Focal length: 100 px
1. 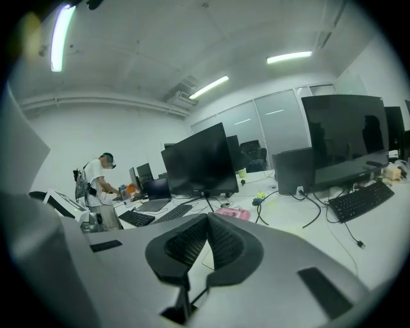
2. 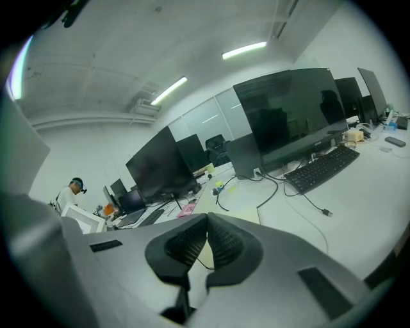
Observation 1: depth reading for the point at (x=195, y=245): 0.08 m
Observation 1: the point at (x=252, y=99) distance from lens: 2.53 m
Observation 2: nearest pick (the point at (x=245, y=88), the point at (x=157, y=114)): The point at (x=245, y=88)
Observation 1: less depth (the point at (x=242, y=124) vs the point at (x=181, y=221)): The point at (x=181, y=221)
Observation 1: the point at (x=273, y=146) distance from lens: 2.50 m
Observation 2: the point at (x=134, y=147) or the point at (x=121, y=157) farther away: The point at (x=134, y=147)
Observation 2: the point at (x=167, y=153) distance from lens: 0.54 m
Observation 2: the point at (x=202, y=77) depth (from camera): 2.65 m
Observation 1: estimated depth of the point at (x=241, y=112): 2.82 m
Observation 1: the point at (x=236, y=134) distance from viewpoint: 3.04 m
